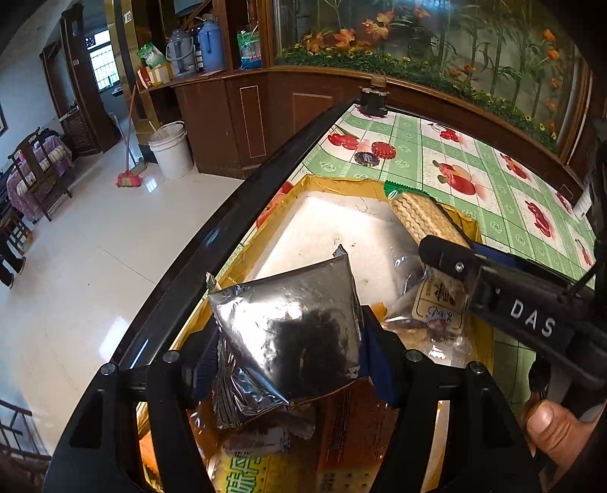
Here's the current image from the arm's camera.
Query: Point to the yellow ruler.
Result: There isn't a yellow ruler in this view.
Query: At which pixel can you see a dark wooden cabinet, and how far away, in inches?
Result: 242,113, 45.9 inches
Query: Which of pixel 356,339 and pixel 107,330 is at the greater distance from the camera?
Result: Pixel 107,330 is the farther one.
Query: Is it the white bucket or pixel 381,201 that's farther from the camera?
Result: It would be the white bucket.
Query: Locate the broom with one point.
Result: 129,178
